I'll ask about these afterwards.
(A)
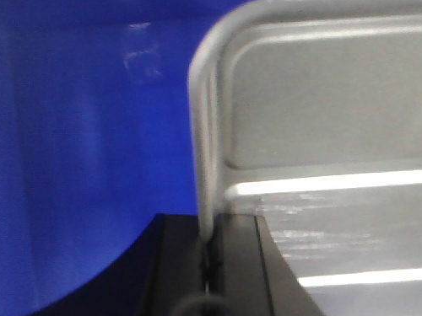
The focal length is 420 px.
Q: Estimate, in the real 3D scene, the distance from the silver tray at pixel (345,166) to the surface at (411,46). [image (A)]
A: approx. 50 mm
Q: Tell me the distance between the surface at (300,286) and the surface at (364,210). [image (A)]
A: approx. 99 mm
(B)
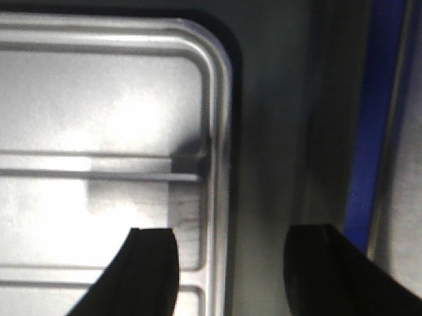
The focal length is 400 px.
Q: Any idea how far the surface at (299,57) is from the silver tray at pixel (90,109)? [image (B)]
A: approx. 71 mm
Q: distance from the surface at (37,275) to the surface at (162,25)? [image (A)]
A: approx. 204 mm
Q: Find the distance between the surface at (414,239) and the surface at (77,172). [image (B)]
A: approx. 119 mm
